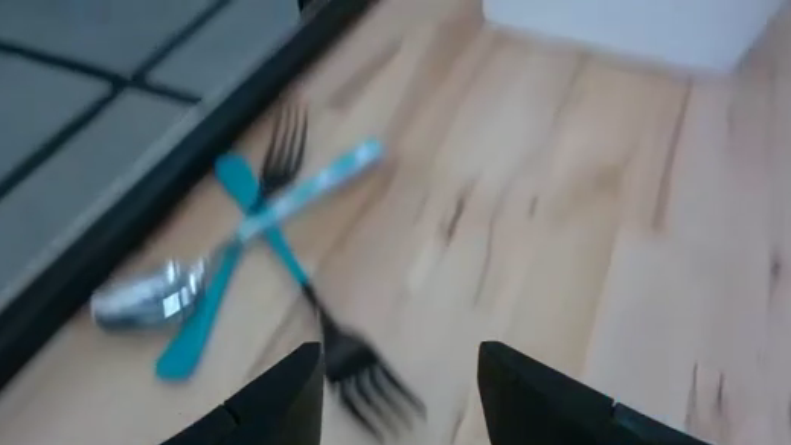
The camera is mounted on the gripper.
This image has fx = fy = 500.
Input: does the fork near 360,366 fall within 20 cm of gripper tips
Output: Yes.
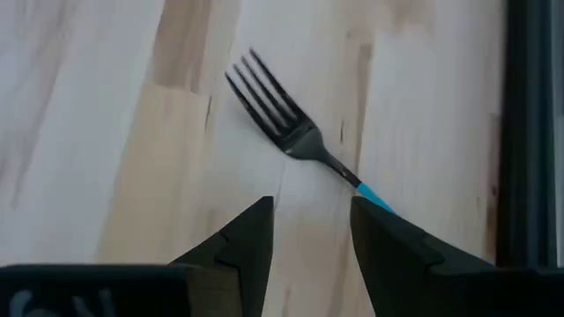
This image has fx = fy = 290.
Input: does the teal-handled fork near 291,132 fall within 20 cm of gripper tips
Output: Yes.
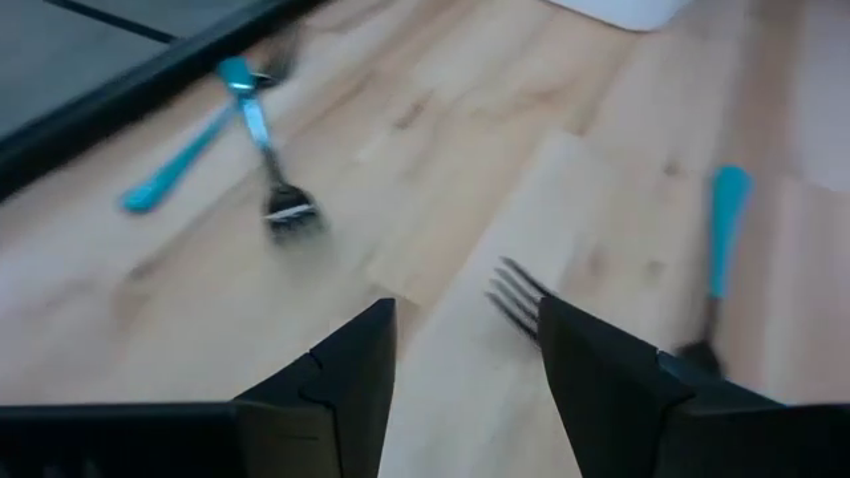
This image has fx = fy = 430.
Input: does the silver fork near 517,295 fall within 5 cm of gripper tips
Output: No.
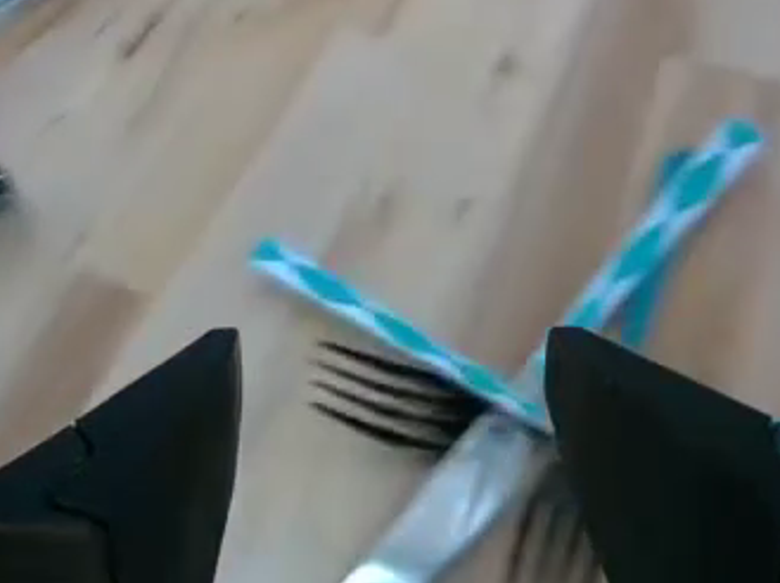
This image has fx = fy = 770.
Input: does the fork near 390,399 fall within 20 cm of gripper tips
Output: Yes.
